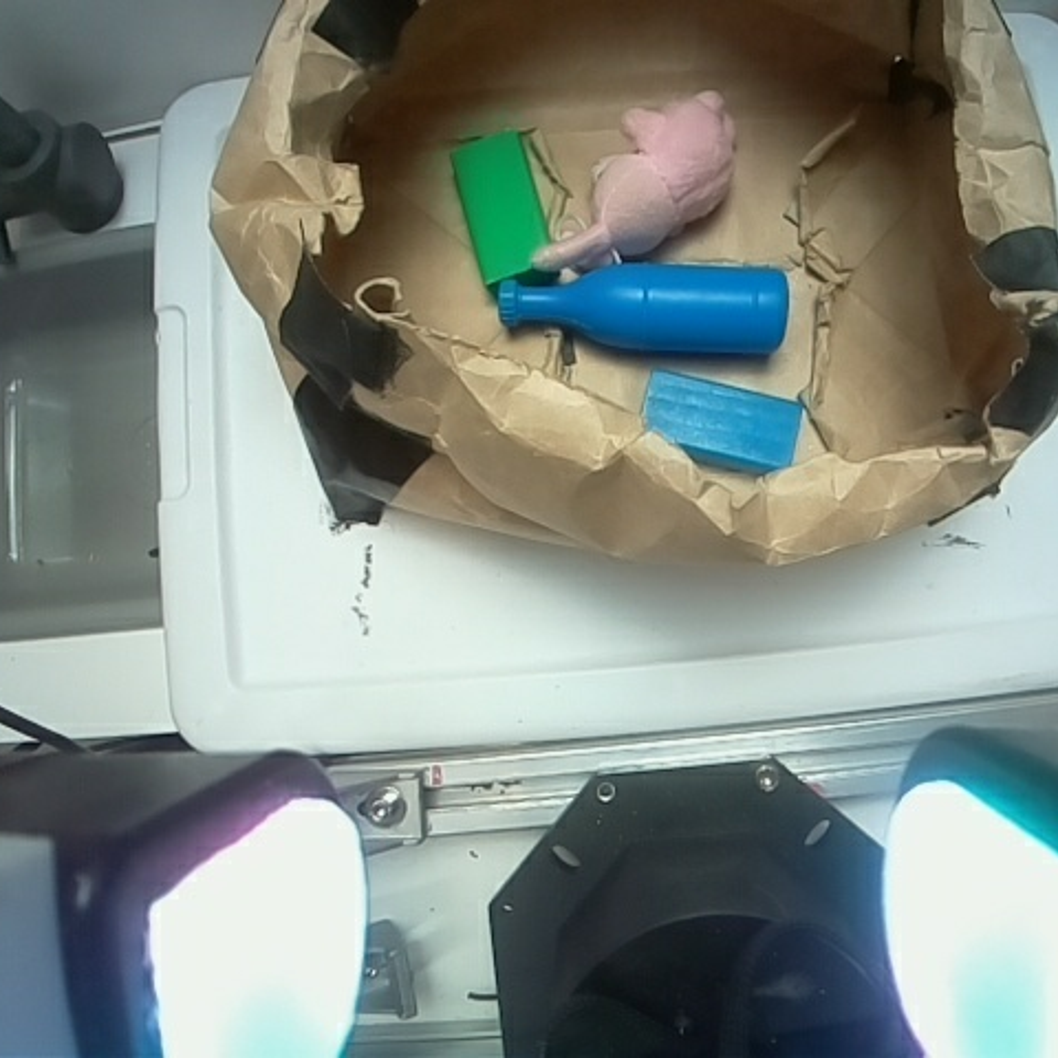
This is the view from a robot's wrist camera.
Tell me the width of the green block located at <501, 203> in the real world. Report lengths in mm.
Roughly 32mm
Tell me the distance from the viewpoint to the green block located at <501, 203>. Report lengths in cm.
Roughly 29.8cm
